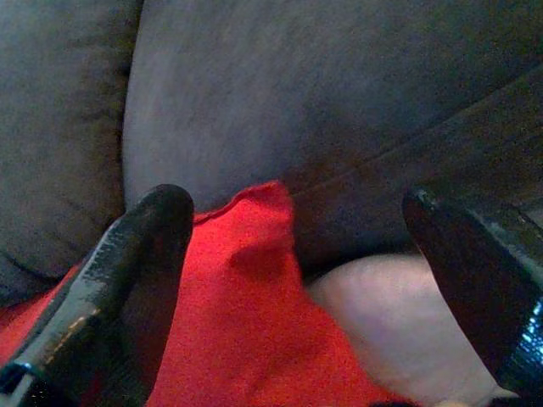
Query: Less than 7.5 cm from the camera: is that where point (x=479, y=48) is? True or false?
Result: False
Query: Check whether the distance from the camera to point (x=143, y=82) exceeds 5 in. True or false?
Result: True
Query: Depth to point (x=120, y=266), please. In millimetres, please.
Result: Approx. 61 mm
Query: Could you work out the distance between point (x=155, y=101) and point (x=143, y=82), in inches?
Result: Approx. 1.6 in
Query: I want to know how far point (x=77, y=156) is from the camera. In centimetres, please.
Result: Approx. 31.1 cm
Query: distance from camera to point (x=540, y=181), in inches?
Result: Approx. 6.3 in
